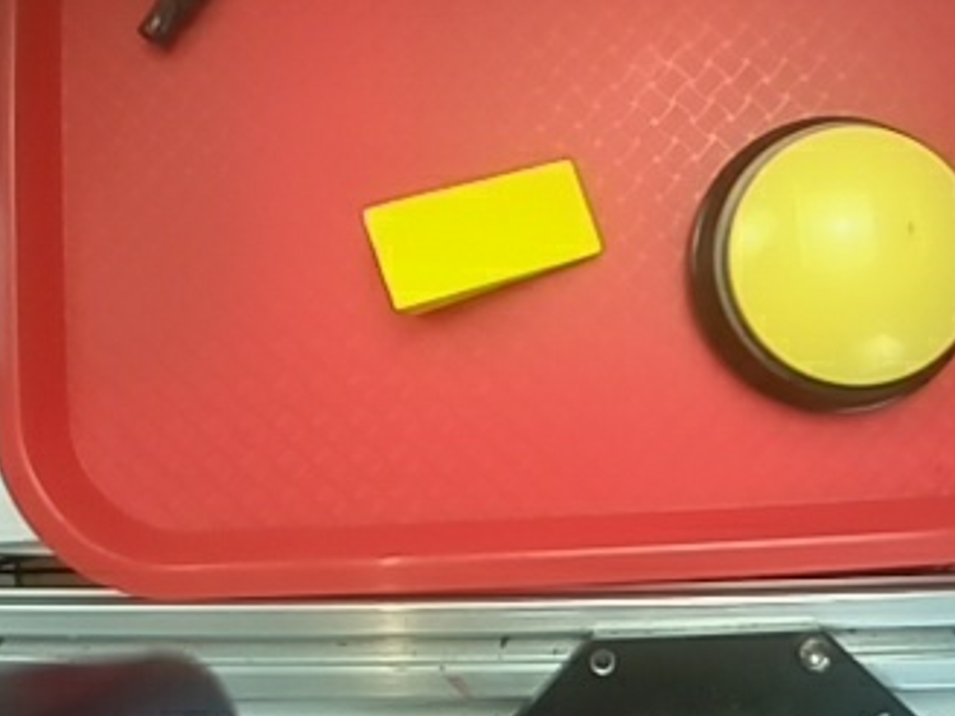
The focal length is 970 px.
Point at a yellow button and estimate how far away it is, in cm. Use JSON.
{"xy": [845, 251], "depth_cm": 25.7}
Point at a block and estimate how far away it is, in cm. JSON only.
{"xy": [481, 234], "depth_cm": 27.4}
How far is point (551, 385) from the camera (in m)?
0.29
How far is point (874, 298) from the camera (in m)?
0.26
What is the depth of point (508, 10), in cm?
29.7
